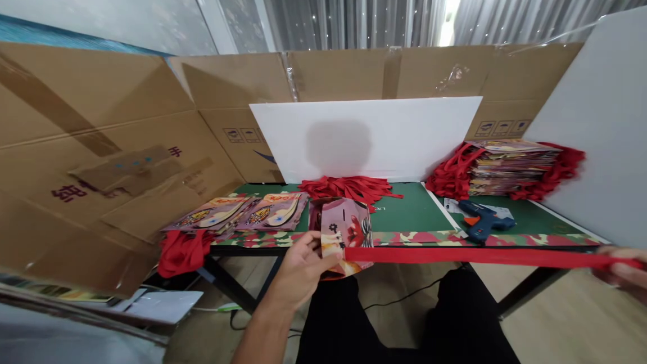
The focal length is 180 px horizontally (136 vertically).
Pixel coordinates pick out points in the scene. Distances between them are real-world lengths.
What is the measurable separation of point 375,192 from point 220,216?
1.783 ft

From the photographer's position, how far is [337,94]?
0.574 metres

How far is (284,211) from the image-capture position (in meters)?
0.645

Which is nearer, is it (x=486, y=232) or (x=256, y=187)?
(x=486, y=232)

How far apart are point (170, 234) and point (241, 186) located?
382 millimetres

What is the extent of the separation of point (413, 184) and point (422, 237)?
1.304 ft

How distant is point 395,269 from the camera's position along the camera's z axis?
1011 millimetres

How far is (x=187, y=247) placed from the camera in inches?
22.76

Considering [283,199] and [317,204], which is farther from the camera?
[283,199]

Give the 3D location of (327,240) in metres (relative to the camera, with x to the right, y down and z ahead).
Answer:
(0.008, 0.126, 0.296)

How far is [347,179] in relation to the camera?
0.775 metres

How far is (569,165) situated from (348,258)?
77.2 centimetres

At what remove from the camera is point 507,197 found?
1.939 ft

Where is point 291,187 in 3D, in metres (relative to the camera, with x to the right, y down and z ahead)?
(-0.140, 0.034, 0.880)

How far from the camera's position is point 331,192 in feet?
2.387

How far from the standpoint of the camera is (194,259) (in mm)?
552

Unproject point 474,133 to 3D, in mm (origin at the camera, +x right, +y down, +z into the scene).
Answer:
(566, -240, 581)

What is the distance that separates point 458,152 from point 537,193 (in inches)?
12.90

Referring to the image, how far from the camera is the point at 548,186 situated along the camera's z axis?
0.473m

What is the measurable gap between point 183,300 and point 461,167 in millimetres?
1262

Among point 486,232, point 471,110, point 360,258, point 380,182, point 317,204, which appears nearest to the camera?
point 360,258

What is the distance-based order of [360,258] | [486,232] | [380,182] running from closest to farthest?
[360,258] → [486,232] → [380,182]
